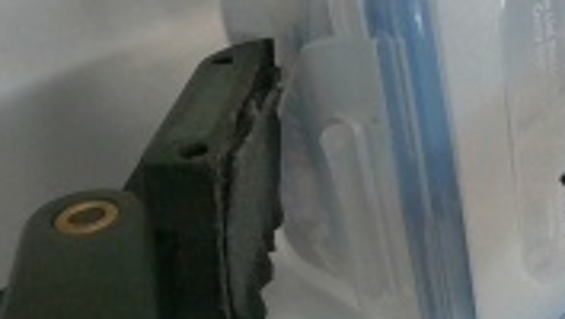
From the lens, the spot at pixel (515, 317) is about 11cm away.
The direct distance between the spot at pixel (375, 231) and the spot at pixel (362, 1) works out to 3cm.
Of the spot at pixel (241, 237) and the spot at pixel (110, 151), the camera is farther from the spot at pixel (110, 151).
The depth at the spot at pixel (474, 20) is 8cm.
Taking depth into account, the spot at pixel (397, 129) and the spot at pixel (515, 317) are 4cm apart.
The distance between the lens and the spot at pixel (397, 129) is 8cm.
distance from the spot at pixel (110, 151) to the spot at pixel (241, 237) is roughly 6cm
The z-distance from the camera to the spot at pixel (362, 1) is 8cm.
